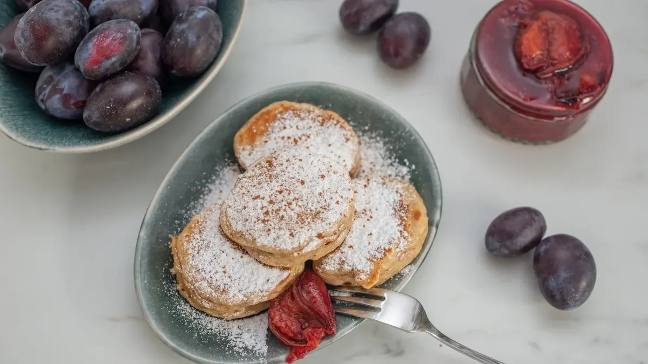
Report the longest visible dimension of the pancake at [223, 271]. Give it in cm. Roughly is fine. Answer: about 7 centimetres
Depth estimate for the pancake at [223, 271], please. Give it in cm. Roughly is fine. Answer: about 52 centimetres
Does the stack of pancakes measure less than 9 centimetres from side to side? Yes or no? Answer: no
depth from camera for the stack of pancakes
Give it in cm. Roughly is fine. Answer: about 51 centimetres
